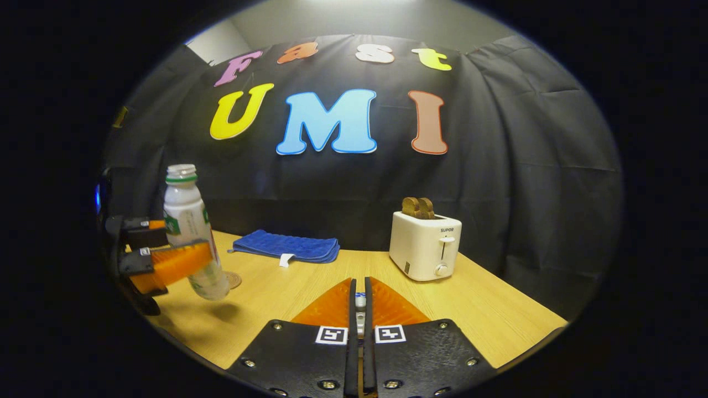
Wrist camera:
depth of the point at (223, 117)
Report lengths in meters. -> 0.526 m
Find the depth of the point at (449, 317). Report lengths in meters. -> 0.201 m
how far the point at (223, 117) from the point at (322, 317)
Report lengths in meters. -> 0.891 m
Check whether the point at (292, 127) lies at a greater depth than the point at (281, 292). -> yes
